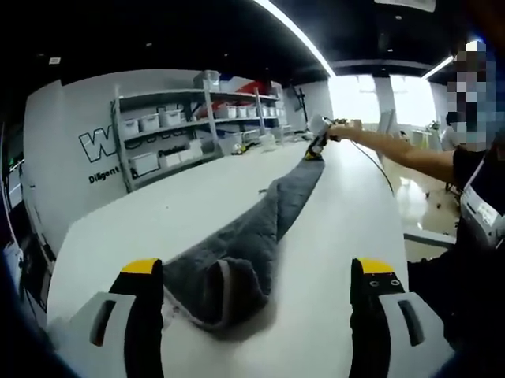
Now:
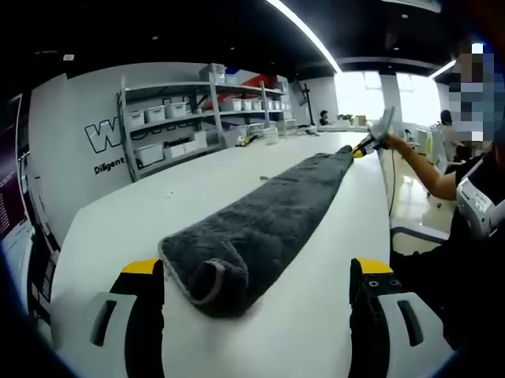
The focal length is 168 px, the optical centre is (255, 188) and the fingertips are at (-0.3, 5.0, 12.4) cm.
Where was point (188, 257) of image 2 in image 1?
[191, 282]
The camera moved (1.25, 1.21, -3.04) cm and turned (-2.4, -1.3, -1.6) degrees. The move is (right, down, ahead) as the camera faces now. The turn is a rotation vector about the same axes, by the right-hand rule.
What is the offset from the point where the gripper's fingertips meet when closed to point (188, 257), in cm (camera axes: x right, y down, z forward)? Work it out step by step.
Same point in image 1: (191, 282)
Lens distortion: too large to triangulate
Depth ≈ 20.4 cm
Right of the camera ≈ -9.2 cm
Down from the camera ≈ 9.5 cm
Offset = (right, down, depth) - fingertips = (-9.2, 9.5, 20.4) - (-0.3, 5.0, 12.4) = (-8.9, 4.5, 8.0) cm
Would closing now pinch that exact spot? no
